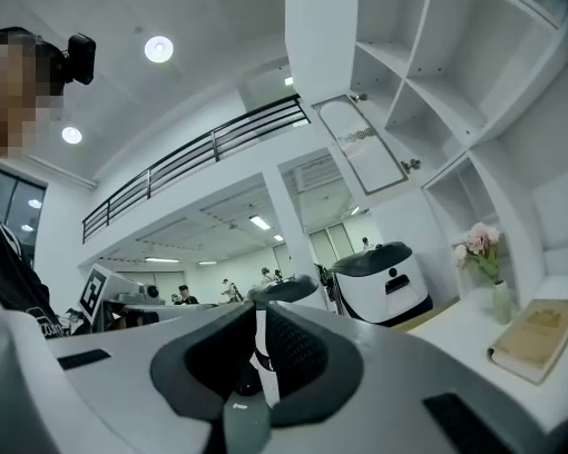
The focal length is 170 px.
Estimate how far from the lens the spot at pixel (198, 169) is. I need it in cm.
258.4 cm
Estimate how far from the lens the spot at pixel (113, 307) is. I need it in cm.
11.9 cm
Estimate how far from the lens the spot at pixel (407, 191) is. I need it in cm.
63.8 cm
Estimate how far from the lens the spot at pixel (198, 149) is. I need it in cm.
264.7 cm
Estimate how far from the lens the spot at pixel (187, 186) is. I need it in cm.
234.7 cm
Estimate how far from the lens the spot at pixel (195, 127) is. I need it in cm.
306.5 cm
